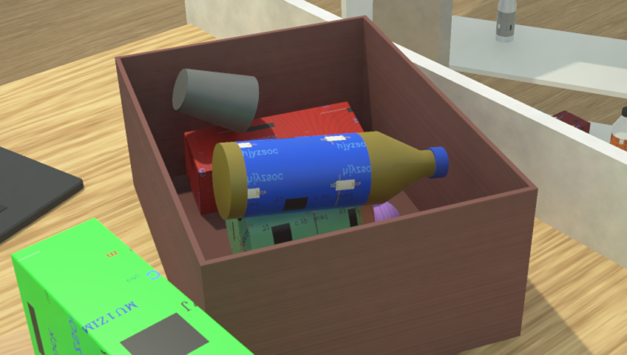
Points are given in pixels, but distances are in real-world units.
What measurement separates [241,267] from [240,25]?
742 mm

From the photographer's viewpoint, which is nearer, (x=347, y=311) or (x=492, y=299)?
(x=347, y=311)

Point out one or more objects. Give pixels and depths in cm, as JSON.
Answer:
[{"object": "bottle", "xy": [317, 173], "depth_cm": 87.0}]

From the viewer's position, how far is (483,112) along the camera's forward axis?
1.109 meters

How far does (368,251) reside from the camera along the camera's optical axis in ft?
2.675

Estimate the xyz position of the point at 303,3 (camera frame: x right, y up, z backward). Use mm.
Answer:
(-14, 238, -1332)

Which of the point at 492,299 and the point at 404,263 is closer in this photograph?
the point at 404,263

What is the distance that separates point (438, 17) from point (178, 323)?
1477mm

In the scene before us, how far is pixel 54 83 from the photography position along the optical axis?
1409mm

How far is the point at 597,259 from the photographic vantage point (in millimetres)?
1037

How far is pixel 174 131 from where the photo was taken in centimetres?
115.0

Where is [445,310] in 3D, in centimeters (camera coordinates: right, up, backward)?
(12.0, -12.1, -88.4)

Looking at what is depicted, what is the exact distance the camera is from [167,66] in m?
1.105

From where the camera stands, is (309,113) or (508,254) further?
(309,113)

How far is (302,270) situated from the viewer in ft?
2.631

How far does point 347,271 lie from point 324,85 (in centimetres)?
41.5

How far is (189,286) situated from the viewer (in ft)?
2.809

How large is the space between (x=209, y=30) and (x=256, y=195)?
0.734 metres
